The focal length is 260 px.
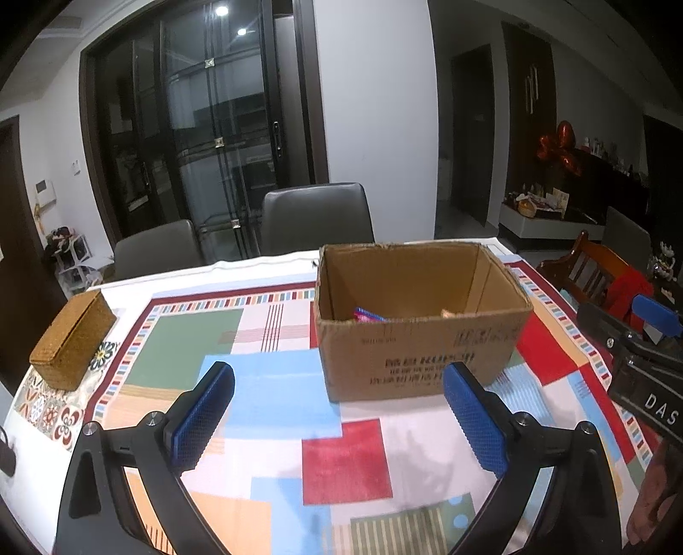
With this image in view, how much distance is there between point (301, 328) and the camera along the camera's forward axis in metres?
0.449

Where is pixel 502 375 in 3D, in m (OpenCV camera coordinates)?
(0.246, 0.128, 0.324)

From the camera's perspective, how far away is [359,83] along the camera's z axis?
97.7 cm

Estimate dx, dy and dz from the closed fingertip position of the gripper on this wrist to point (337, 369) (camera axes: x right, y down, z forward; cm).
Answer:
(-0.1, 5.0, 14.2)

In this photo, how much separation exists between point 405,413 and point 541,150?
9.013ft

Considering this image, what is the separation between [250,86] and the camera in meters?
1.026

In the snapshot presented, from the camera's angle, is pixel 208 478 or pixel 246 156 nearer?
pixel 208 478

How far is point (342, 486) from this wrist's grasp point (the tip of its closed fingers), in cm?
20.5

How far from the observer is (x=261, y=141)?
48.17 inches

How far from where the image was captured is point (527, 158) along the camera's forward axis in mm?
1805

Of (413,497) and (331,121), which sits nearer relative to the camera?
(413,497)

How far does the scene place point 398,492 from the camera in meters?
0.217

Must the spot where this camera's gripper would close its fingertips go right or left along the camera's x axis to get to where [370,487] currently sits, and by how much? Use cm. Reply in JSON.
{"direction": "right", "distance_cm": 3.5}

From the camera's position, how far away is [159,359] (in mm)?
395

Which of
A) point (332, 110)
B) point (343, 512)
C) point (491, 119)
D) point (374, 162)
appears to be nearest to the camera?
point (343, 512)

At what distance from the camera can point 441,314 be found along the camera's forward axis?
41.6cm

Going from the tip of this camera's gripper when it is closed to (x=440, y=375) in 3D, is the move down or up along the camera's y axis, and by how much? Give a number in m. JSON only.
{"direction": "down", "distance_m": 0.066}

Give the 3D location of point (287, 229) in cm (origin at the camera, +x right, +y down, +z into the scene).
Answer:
(-17.9, -21.4, 90.2)

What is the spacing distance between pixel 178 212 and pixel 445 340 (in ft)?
5.637

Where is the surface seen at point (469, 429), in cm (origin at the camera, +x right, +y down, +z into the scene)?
(4.9, 5.3, 8.0)

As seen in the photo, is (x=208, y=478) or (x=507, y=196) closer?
(x=208, y=478)

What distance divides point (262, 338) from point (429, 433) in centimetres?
30.5

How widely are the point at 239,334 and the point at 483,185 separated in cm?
299.7

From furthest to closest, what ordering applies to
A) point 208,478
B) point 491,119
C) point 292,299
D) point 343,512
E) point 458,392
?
1. point 491,119
2. point 292,299
3. point 208,478
4. point 343,512
5. point 458,392

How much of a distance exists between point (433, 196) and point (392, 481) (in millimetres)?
1417

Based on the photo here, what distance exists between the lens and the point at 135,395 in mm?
324

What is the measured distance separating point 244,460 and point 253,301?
33.3cm
